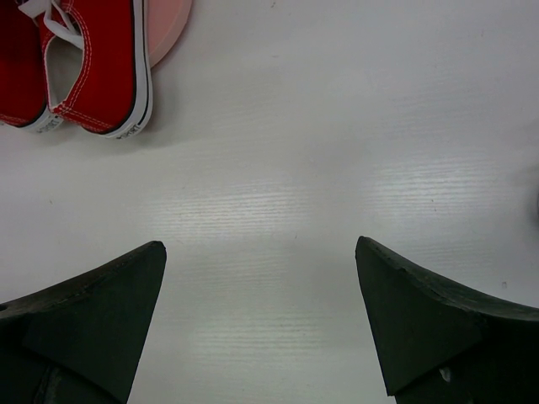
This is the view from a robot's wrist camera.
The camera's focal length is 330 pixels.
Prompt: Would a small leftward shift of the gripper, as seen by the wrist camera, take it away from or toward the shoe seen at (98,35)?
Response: Toward

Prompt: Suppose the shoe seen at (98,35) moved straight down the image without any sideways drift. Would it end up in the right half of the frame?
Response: No

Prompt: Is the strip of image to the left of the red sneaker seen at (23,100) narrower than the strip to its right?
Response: Yes

